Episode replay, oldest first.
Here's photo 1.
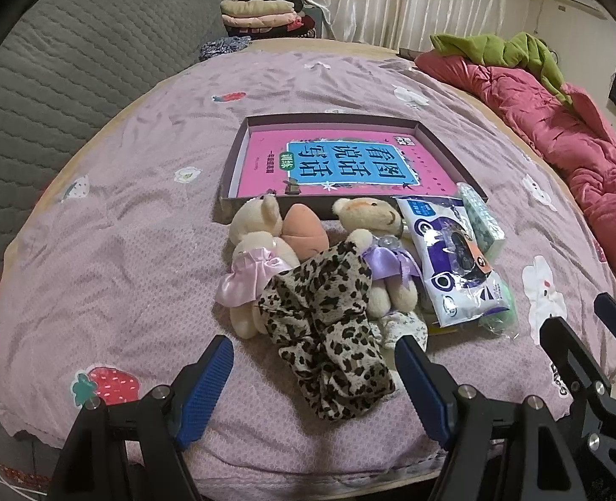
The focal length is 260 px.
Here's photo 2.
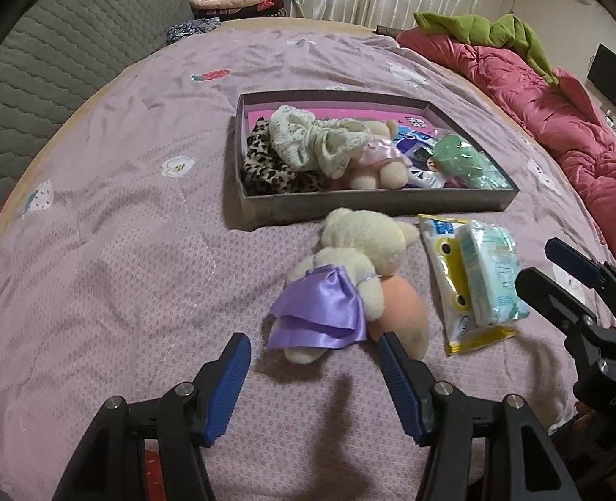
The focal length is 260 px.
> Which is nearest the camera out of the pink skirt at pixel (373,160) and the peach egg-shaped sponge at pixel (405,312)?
The peach egg-shaped sponge
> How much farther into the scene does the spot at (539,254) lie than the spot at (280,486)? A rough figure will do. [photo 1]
Roughly 0.13 m
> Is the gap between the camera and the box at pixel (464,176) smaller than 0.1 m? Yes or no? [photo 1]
No
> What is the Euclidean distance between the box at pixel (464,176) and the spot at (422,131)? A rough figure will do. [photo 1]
Roughly 0.15 m
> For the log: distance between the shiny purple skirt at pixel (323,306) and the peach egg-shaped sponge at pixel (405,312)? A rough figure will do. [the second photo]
Roughly 0.05 m
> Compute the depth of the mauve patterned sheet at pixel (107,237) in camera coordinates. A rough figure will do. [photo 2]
Roughly 0.18 m
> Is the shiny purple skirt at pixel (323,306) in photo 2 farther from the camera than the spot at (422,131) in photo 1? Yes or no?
No
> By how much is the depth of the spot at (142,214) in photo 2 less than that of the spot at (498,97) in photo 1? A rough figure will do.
0.44 m
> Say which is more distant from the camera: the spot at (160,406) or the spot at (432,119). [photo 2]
The spot at (432,119)
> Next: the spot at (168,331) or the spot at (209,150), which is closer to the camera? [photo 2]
The spot at (168,331)
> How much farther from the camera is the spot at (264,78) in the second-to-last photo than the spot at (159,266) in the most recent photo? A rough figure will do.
0.39 m
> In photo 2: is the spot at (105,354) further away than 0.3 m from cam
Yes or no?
No
